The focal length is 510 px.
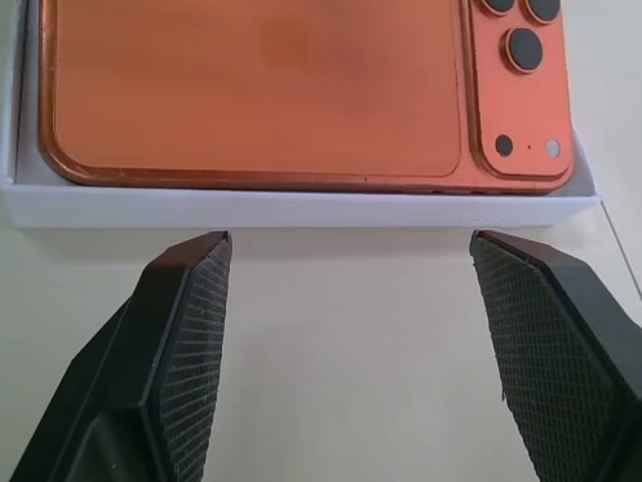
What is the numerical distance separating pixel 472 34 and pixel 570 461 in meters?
0.15

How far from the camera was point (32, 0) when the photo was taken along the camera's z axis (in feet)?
0.40

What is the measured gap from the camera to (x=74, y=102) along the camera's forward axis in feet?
0.38

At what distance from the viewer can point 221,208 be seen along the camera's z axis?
0.13m

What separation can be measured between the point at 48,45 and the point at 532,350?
120 mm

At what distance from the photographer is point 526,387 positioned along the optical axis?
79mm

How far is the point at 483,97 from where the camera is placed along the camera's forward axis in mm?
169

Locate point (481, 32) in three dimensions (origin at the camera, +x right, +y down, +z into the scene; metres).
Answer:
(0.055, -0.072, 0.173)

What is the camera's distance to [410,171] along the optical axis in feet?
0.50

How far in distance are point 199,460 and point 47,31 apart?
10.2 cm

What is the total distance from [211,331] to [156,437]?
2.3 cm

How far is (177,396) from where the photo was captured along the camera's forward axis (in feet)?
0.21

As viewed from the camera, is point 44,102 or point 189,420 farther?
point 44,102

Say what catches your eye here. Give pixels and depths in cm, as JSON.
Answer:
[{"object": "flat orange phone", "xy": [264, 53], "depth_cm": 13.5}, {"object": "shallow white cardboard box", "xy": [287, 208], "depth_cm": 13.9}]

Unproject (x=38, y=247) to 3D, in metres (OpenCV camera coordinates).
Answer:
(-0.071, 0.002, 0.125)

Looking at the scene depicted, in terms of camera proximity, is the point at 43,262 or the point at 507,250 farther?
the point at 43,262

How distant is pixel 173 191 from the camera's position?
12.2 cm

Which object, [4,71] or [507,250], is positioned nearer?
[507,250]
